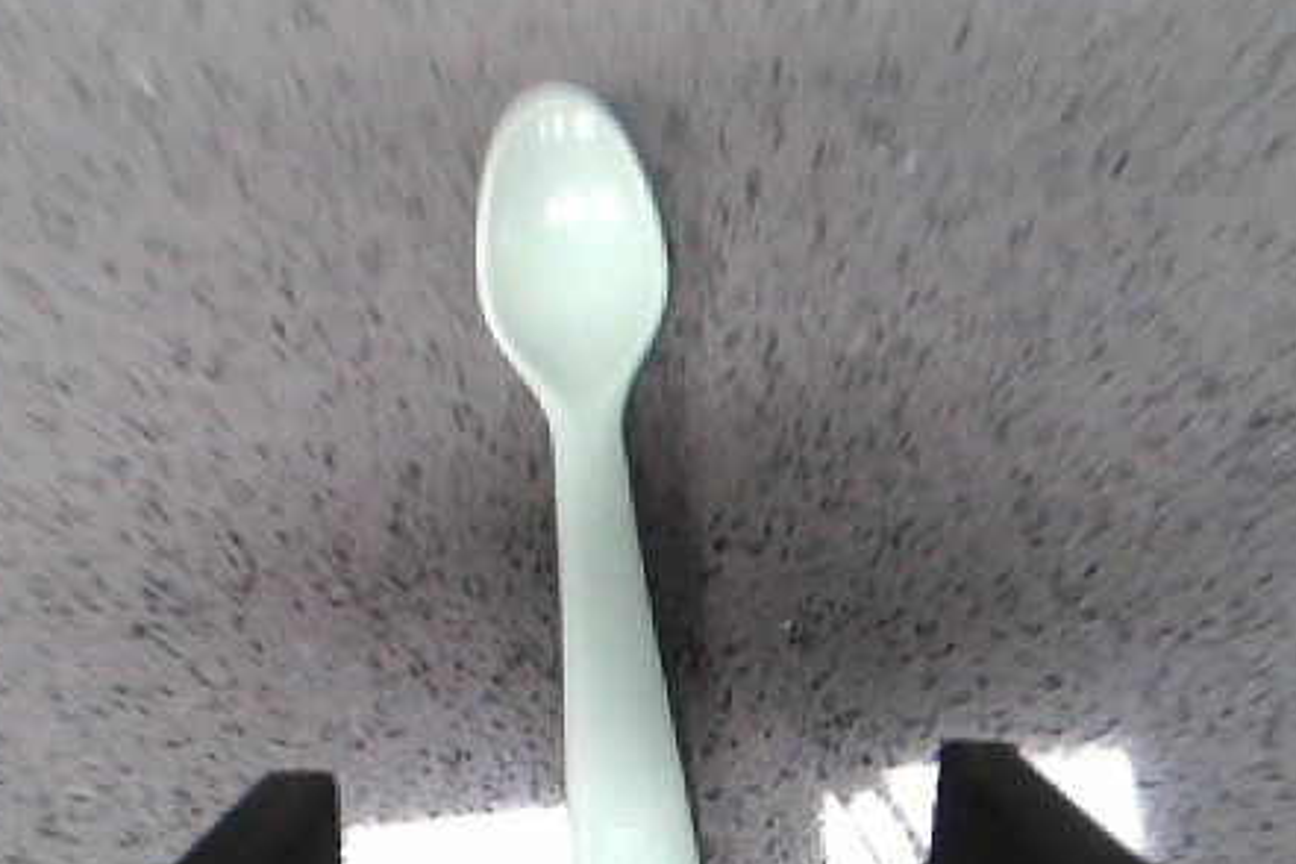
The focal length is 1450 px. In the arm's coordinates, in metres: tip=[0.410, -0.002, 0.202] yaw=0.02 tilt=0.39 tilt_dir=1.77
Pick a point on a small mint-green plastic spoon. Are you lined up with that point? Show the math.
Small mint-green plastic spoon: pixel (574, 254)
Going straight down, the gripper lands at: (667, 665)
Error right in the image ≈ -0.018 m
Error up in the image ≈ 0.071 m
Image right, in the arm's axes = (cos(yaw), sin(yaw)) = (cos(0.02), sin(0.02)) = (1.000, 0.020)
Image up, in the arm's axes = (-sin(yaw), cos(yaw)) = (-0.020, 1.000)
Move = error right × image right + error up × image up = -0.018 × (1.000, 0.020) + 0.071 × (-0.020, 1.000) = (-0.019, 0.071) m
Goal = tip + move = (0.410, -0.002) + (-0.019, 0.071) = (0.391, 0.069) m
Distance to move = √((-0.019)² + 0.071²) = 0.073 m
Lined up (within 0.02 m)? 0.073 ≥ 0.02, so no
